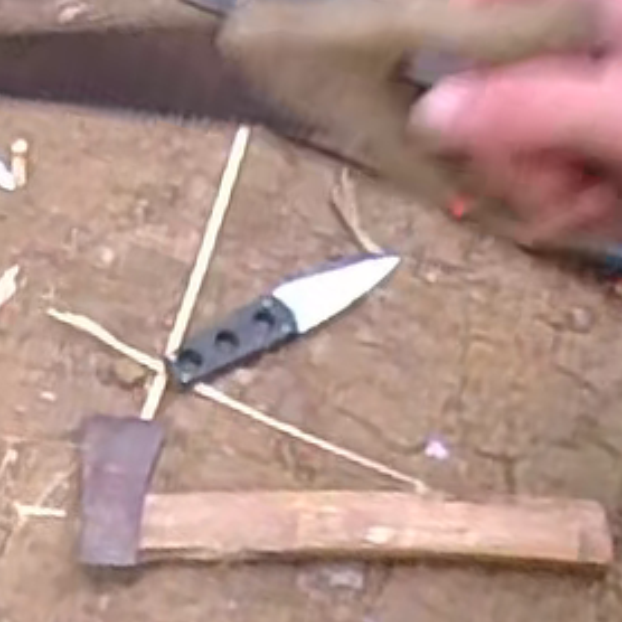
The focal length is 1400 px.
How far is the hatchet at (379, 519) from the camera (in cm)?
72.4
